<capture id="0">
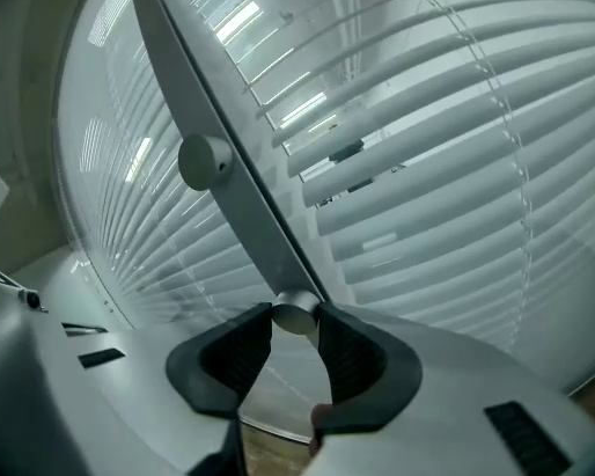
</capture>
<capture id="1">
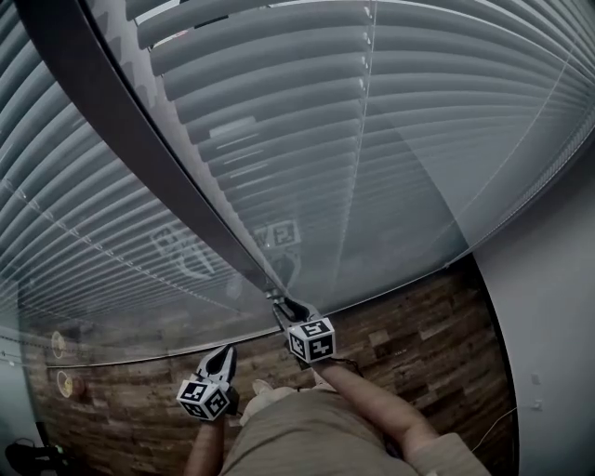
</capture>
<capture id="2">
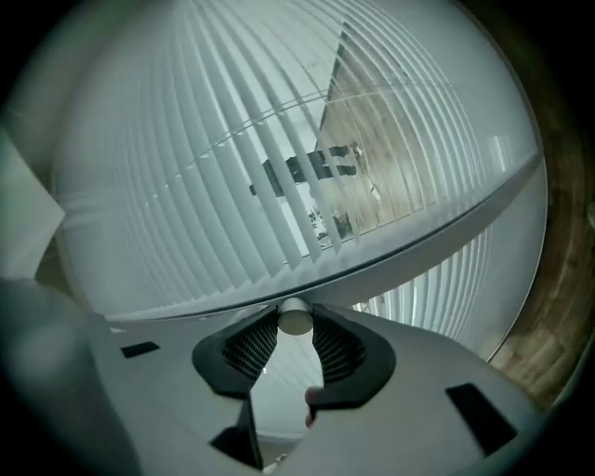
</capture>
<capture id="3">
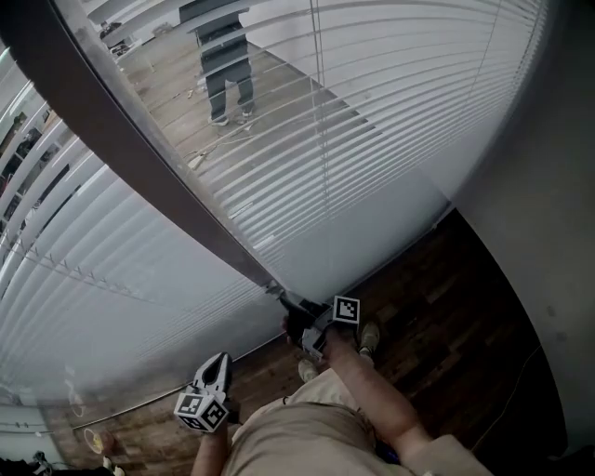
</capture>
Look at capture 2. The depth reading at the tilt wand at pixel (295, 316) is 4.2 in.
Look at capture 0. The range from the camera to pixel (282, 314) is 4.1 in.
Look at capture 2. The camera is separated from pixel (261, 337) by 3.4 in.
